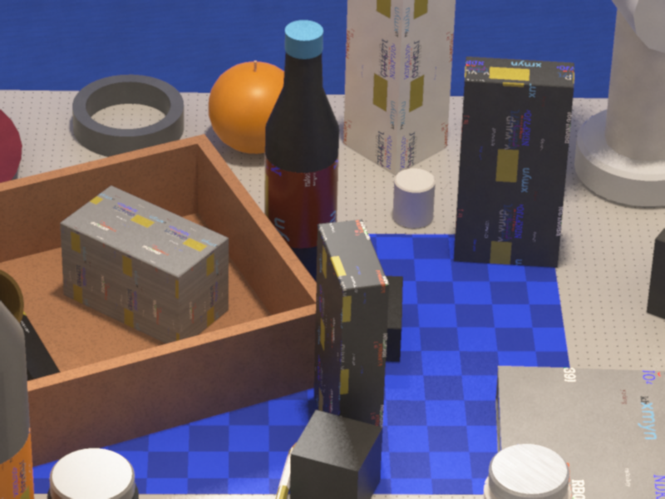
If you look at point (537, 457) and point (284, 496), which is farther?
point (284, 496)

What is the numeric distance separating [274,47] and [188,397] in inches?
22.32

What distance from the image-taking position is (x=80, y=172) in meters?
2.20

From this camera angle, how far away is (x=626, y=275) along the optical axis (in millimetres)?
2229

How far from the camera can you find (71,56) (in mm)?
2527

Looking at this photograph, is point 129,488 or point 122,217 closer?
point 129,488

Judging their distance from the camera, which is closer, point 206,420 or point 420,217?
point 206,420

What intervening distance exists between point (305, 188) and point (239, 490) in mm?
275

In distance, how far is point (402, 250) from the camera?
225.0 centimetres

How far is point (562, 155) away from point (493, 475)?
42.5 cm

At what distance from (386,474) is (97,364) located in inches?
9.21

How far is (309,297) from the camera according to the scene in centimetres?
207.8

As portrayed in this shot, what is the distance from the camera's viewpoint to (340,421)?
1.99 metres

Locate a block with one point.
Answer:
(336,459)

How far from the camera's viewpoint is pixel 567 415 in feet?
6.66

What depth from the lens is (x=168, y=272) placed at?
6.861 ft

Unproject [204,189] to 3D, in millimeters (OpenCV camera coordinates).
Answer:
(-109, -51, 2252)

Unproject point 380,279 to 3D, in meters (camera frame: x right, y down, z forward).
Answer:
(0.035, 0.022, 1.939)
